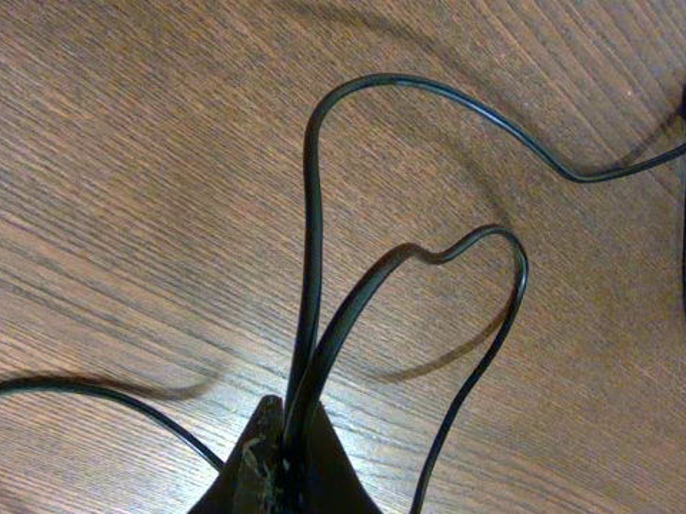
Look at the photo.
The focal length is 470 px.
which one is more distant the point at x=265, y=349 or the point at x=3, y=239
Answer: the point at x=265, y=349
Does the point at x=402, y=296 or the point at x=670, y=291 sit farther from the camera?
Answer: the point at x=670, y=291
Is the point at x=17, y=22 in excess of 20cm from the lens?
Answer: nope
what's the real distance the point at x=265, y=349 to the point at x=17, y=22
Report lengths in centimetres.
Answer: 12.7cm
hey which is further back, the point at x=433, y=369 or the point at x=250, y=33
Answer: the point at x=433, y=369
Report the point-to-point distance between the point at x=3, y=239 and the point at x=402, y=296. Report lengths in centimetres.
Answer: 13.8cm
